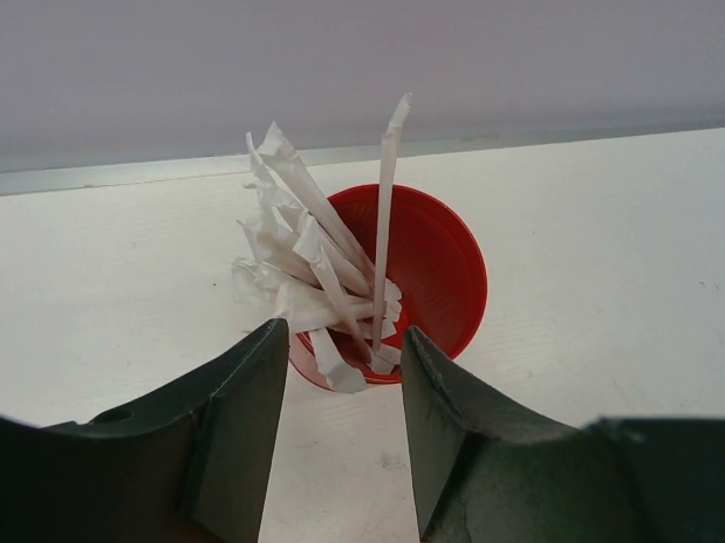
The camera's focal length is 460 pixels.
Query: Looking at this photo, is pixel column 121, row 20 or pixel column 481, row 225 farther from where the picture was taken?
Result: Pixel column 481, row 225
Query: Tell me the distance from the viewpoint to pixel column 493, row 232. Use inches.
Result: 16.9 inches
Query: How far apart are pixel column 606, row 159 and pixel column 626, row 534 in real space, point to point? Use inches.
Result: 20.6 inches
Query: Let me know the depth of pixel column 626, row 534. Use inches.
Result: 1.2 inches
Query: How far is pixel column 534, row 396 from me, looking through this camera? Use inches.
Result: 15.4 inches
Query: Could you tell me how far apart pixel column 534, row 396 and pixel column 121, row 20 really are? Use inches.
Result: 15.9 inches
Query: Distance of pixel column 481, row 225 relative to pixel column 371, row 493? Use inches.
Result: 9.9 inches
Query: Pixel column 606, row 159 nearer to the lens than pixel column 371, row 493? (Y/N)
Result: N
